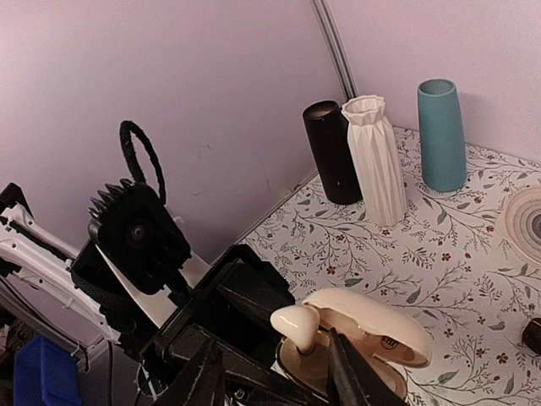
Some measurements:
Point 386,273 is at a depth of 45.0 cm.
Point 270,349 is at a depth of 14.6 cm.
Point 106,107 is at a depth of 47.6 cm.
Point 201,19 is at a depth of 51.3 cm.
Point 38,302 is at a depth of 48.4 cm.
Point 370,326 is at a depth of 8.7 cm.
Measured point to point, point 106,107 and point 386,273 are 59.6 cm apart.
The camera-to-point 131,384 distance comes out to 45.7 cm.
